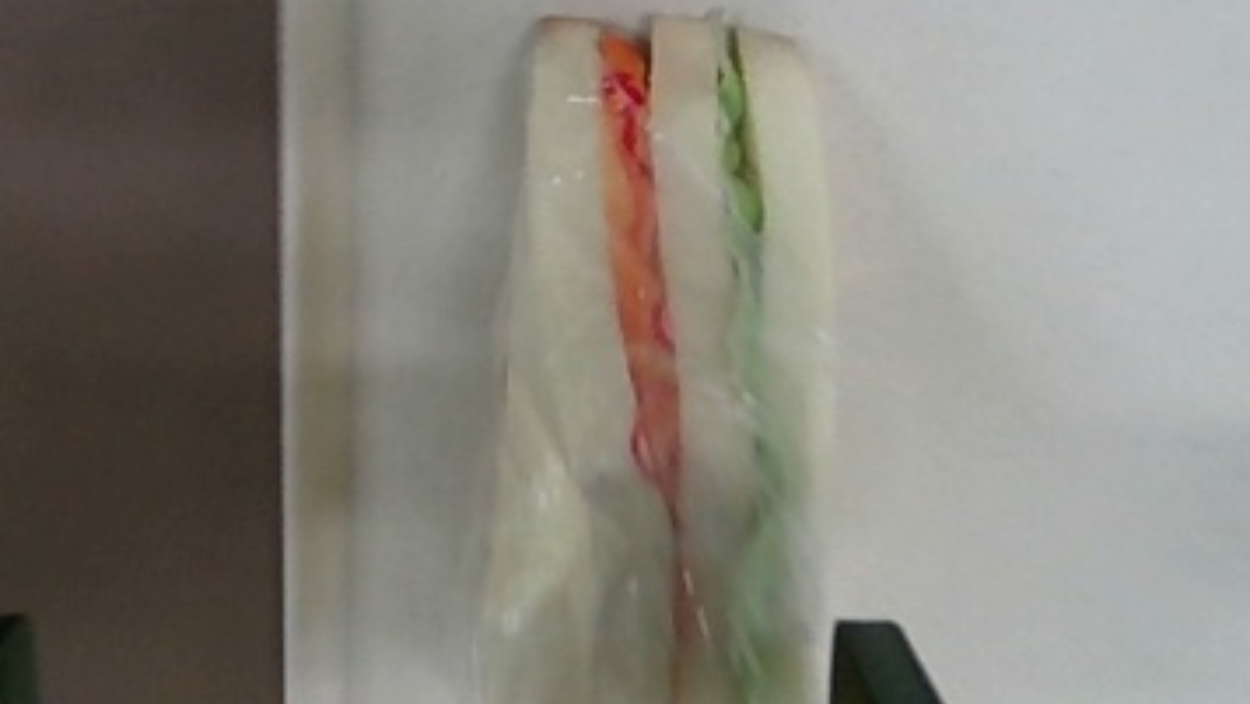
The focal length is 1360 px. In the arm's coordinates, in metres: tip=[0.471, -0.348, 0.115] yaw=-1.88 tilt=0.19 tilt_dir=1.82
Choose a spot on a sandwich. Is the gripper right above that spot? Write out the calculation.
Sandwich: pixel (674, 537)
Going straight down, the gripper lands at: (515, 459)
Gap right in the picture ~ 0.026 m
Gap up in the picture ~ -0.008 m
Picture right, in the arm's axes = (cos(yaw), sin(yaw)) = (cos(-1.88), sin(-1.88)) = (-0.304, -0.953)
Picture up, in the arm's axes = (-sin(yaw), cos(yaw)) = (0.953, -0.304)
Move = gap right * picture right + gap up * picture up = 0.026 * (-0.304, -0.953) + (-0.008) * (0.953, -0.304) = (-0.016, -0.022) m
Target = tip + move = (0.471, -0.348) + (-0.016, -0.022) = (0.455, -0.370) m
Distance to move = sqrt((-0.016)**2 + (-0.022)**2) = 0.027 m
Lined up (within 0.02 m)? 0.027 >= 0.02, so no
